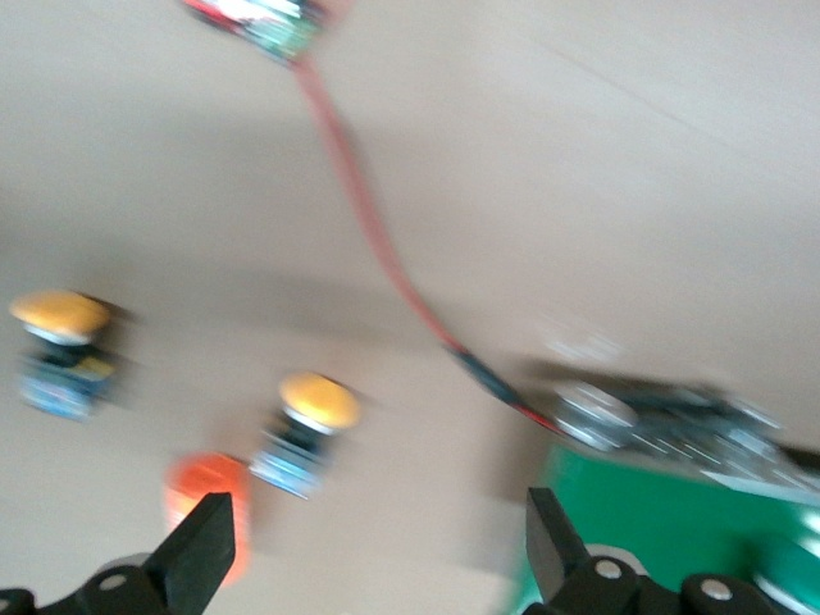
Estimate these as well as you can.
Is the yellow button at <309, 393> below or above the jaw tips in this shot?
above

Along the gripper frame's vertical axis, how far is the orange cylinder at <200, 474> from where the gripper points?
down: 2.6 in

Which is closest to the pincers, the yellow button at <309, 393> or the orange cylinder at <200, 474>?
the yellow button

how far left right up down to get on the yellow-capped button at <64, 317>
left: 8.1 in, up: 1.9 in

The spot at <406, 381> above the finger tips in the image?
yes

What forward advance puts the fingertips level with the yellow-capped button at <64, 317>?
5.7 in

